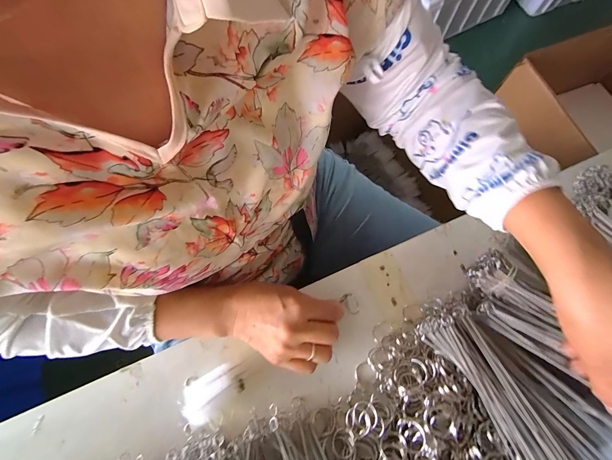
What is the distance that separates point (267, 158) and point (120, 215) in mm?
103

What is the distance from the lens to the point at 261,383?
30.4cm

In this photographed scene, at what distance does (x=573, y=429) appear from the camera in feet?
0.767

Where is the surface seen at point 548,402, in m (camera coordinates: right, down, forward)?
(0.216, 0.153, 0.247)

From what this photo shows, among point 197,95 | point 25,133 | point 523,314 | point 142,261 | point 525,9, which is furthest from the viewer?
point 525,9

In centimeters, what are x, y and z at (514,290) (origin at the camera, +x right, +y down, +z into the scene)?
(21.7, 6.3, 28.9)

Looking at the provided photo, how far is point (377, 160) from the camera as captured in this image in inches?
38.05

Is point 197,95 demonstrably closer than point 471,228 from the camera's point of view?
Yes

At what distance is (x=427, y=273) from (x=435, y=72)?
0.215m

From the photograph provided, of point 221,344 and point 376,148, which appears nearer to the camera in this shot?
point 221,344

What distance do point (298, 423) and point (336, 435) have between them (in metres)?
0.042

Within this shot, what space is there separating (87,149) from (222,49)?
0.300 feet

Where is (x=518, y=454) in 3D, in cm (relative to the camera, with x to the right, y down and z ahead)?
(18.2, 19.2, 23.9)

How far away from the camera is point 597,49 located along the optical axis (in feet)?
2.470

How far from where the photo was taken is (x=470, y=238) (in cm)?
34.5

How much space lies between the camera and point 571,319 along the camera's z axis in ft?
0.627

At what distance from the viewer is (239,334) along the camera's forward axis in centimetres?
28.2

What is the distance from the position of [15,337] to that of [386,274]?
36.2cm

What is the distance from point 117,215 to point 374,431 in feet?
0.953

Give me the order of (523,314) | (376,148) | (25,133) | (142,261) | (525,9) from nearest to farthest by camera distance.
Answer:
(25,133) < (142,261) < (523,314) < (376,148) < (525,9)

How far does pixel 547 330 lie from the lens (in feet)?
0.879

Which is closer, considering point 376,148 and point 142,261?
point 142,261

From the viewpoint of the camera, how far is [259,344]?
10.81 inches
